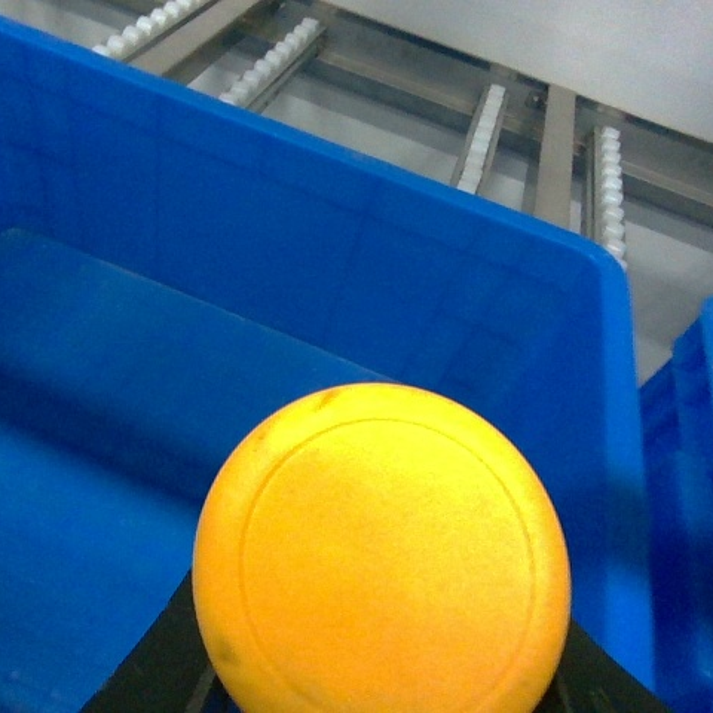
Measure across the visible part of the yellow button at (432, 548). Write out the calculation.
True size ≈ 4.1 cm
Endpoints: (195, 548), (566, 548)
Apparent size = 566 - 195 = 371 px
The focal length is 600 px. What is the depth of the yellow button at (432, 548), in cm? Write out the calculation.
Depth = focal length * true size / apparent size = 600 * 4.1 / 371 = 6.6 cm
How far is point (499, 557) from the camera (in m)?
0.06
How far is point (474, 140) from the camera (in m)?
0.74
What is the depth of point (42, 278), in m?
0.44
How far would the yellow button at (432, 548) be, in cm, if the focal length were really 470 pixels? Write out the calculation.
Depth = focal length * true size / apparent size = 470 * 4.1 / 371 = 5.2 cm
